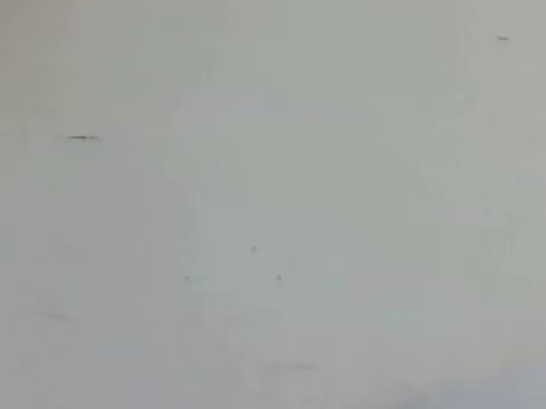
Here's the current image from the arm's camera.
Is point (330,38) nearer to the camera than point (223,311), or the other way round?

Point (223,311).

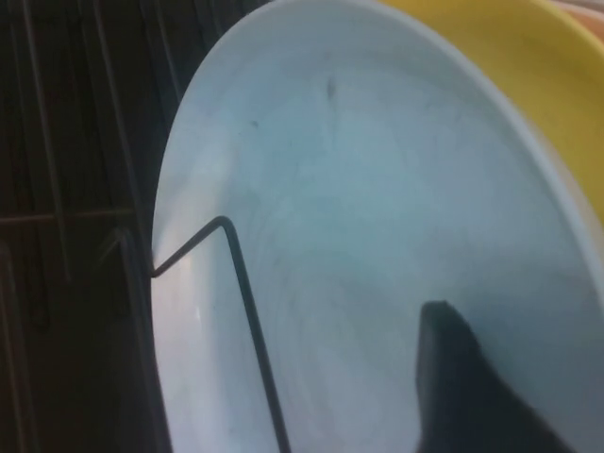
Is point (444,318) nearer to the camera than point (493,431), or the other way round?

Point (493,431).

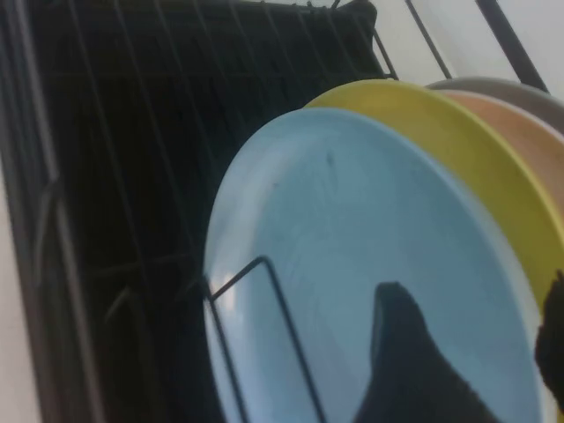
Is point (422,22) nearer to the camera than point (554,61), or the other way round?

Point (554,61).

